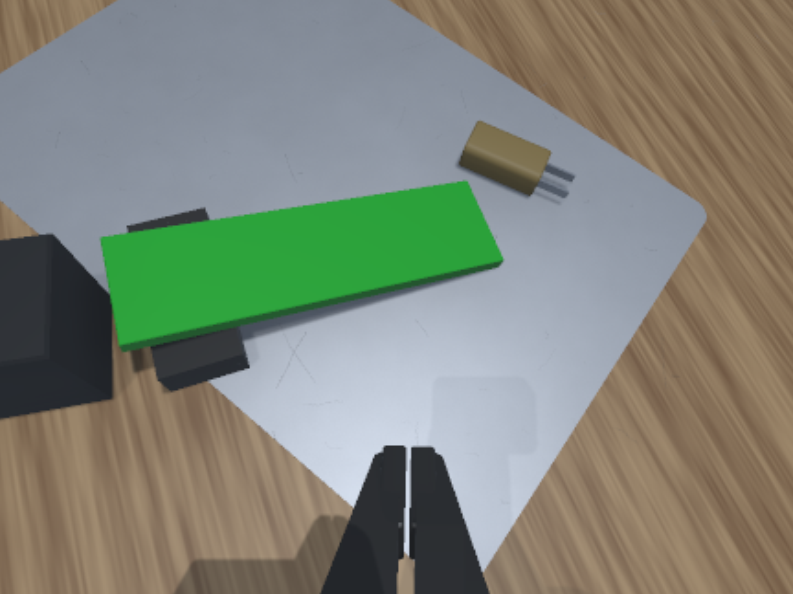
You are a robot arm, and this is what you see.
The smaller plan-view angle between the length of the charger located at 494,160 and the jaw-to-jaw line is 23 degrees.
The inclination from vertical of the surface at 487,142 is 88 degrees.
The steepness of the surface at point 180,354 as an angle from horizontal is 0 degrees.
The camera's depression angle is 67 degrees.
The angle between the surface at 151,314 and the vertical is 81 degrees.
